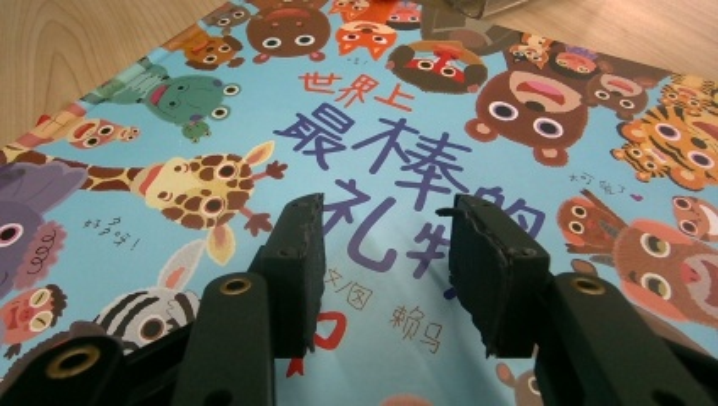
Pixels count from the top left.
Question: From the viewpoint of this shot, is the surface at 576,181 under 6 cm away? Return a boolean.
Answer: false

Question: I'd like the distance from the camera to the surface at 109,21. Report lengths in centimeters. Just the number.
Answer: 22.8

Question: How far are the surface at 403,58 and the surface at 410,48 from each other, in centimeters? Just the number.
Answer: 0.9

Question: Is the separation between the surface at 410,48 and the camera under 12 cm? Return a boolean.
Answer: false

